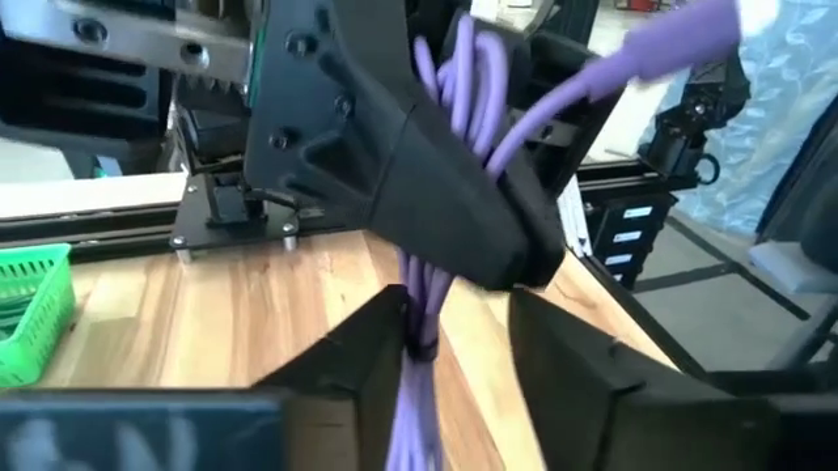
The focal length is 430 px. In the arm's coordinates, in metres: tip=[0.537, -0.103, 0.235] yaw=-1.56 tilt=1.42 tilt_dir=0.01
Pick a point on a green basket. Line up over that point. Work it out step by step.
Green basket: at (33, 275)
Spot straight below the gripper: (461, 313)
Gap right in the image ~ -0.340 m
Gap up in the image ~ 0.212 m
Image right, in the arm's axes = (cos(yaw), sin(yaw)) = (cos(-1.56), sin(-1.56)) = (0.011, -1.000)
Image up, in the arm's axes = (-sin(yaw), cos(yaw)) = (1.000, 0.011)
Move = gap right * image right + gap up * image up = -0.340 * (0.011, -1.000) + 0.212 * (1.000, 0.011) = (0.208, 0.342) m
New position = tip + move = (0.537, -0.103) + (0.208, 0.342) = (0.745, 0.239) m
Distance to move = sqrt(0.208**2 + 0.342**2) = 0.400 m
Lined up to begin with (within 0.02 m)? 0.400 >= 0.02, so no
